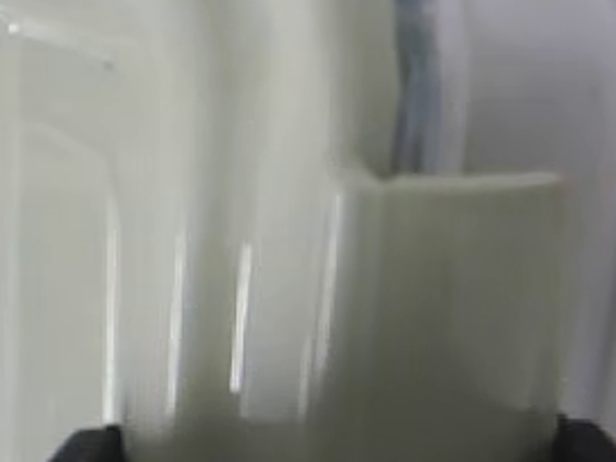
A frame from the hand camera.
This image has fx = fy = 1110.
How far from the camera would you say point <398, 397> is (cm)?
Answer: 9.0 cm
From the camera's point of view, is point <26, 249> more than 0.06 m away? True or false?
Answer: true
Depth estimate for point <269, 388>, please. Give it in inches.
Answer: 3.7 in
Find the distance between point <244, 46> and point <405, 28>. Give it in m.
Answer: 0.014 m
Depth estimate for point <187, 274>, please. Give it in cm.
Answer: 9.7 cm
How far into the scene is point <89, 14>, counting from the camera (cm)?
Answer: 11.2 cm
